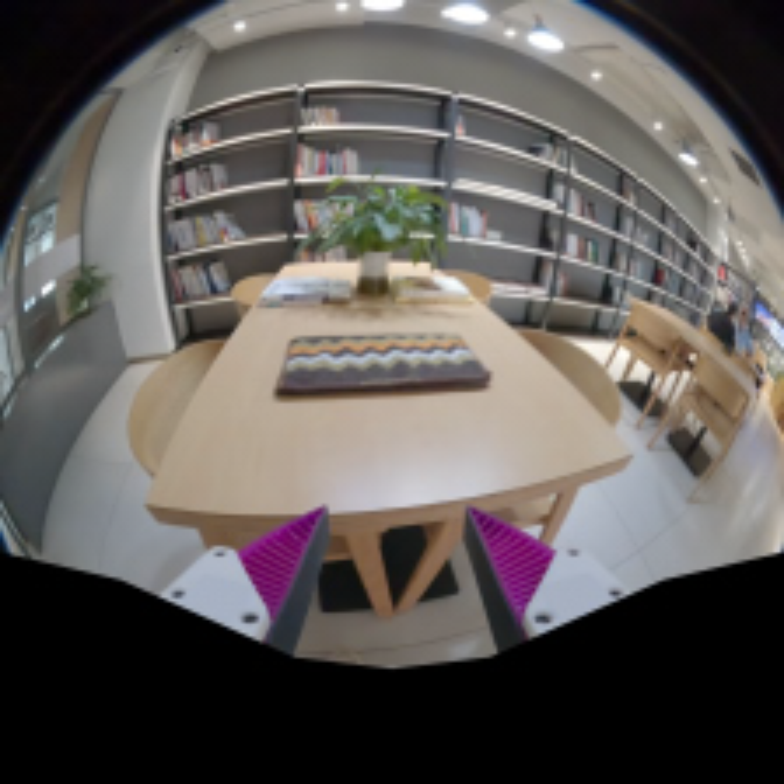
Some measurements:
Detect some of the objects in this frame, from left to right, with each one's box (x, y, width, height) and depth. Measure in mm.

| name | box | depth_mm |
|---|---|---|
| wooden chair | [126, 340, 98, 136] | 503 |
| wooden table | [147, 298, 483, 318] | 331 |
| wooden chair | [231, 273, 42, 45] | 1115 |
| book | [256, 276, 98, 32] | 791 |
| white plant pot | [357, 252, 35, 42] | 848 |
| book | [392, 276, 80, 28] | 825 |
| wooden chair | [441, 270, 53, 34] | 1241 |
| wooden chair | [490, 329, 133, 213] | 656 |

